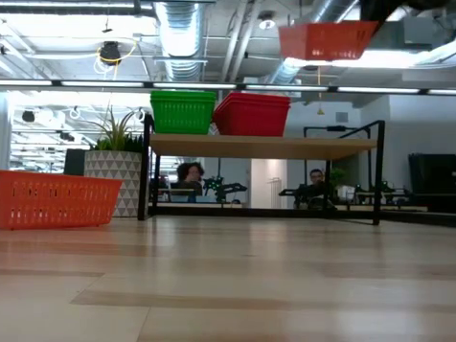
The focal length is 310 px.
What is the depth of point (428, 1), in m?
0.478
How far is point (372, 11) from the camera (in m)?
0.458
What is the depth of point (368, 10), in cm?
46.8
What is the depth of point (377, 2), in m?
0.450
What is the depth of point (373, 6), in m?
0.455
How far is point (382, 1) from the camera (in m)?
0.449
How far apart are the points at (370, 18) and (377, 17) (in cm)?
1.8
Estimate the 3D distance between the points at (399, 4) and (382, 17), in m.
0.024
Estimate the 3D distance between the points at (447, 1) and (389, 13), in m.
0.079
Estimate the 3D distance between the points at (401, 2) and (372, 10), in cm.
3.9
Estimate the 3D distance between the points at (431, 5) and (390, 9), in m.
0.087
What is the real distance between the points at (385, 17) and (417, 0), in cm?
9.1
